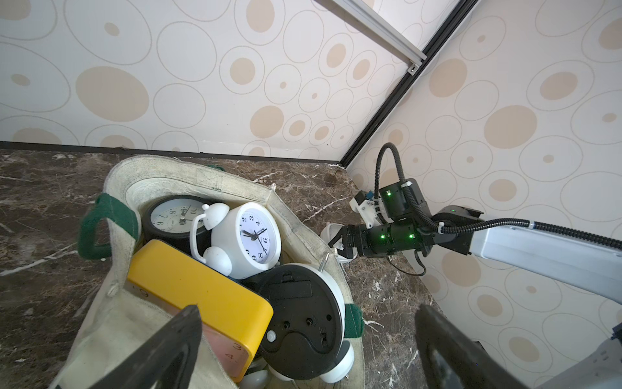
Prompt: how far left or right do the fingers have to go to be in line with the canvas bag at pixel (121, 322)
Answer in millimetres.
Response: The lateral move that lines the hand up with the canvas bag is 128 mm to the left.

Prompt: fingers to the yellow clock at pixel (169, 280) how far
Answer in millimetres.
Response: The Euclidean distance from the gripper fingertips to the yellow clock is 158 mm.

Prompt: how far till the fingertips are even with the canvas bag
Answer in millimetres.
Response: Looking down the gripper's axis, the fingertips are behind the canvas bag by 34 mm.

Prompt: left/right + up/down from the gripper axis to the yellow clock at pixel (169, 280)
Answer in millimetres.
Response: Aligning the claw with the yellow clock at pixel (169, 280) in the gripper's own frame takes 123 mm to the left and 62 mm down.

